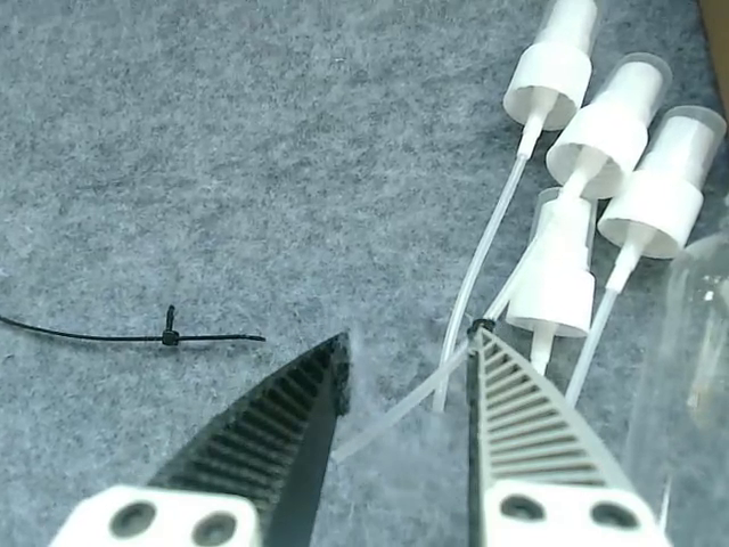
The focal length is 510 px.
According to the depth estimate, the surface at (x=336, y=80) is 18.8 cm from the camera.
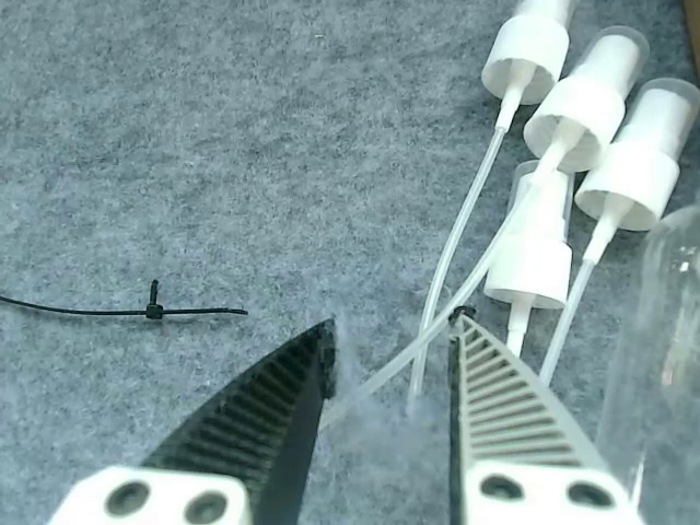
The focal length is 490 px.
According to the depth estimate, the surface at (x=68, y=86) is 20.2 cm from the camera.
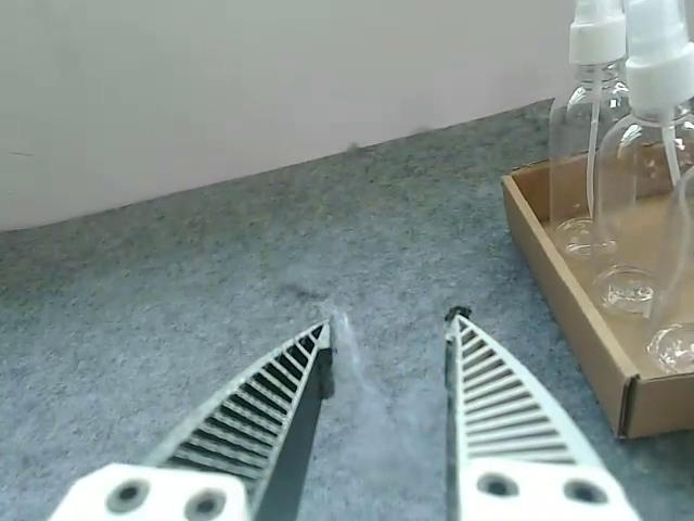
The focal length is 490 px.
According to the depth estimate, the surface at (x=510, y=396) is 9.8 cm from the camera.
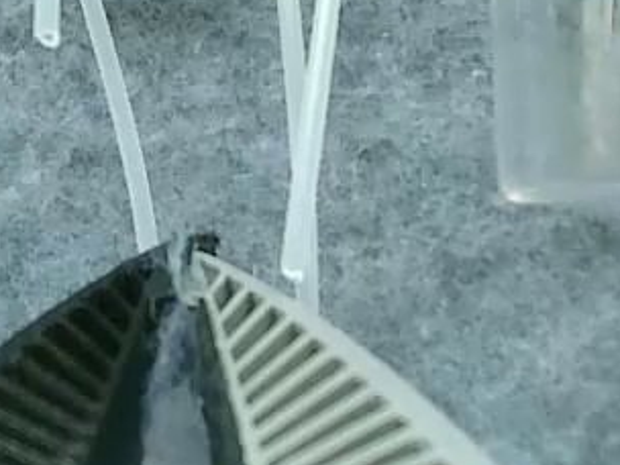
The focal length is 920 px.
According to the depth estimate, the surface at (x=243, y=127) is 13.5 cm from the camera.
